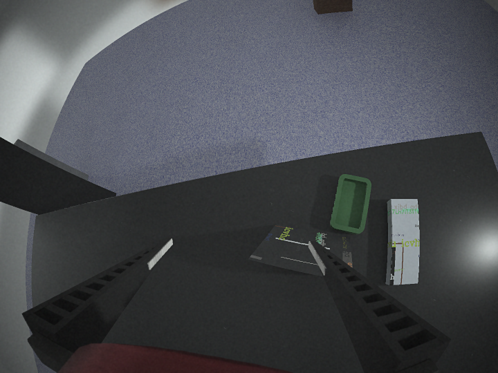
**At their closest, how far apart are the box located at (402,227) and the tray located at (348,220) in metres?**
0.04

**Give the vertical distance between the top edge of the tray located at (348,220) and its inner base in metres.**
0.01

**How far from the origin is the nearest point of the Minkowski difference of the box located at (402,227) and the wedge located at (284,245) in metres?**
0.07

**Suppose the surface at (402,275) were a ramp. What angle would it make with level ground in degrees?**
0

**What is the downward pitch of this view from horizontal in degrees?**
65

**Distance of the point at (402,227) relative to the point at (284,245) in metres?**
0.19

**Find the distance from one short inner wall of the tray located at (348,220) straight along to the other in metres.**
0.08

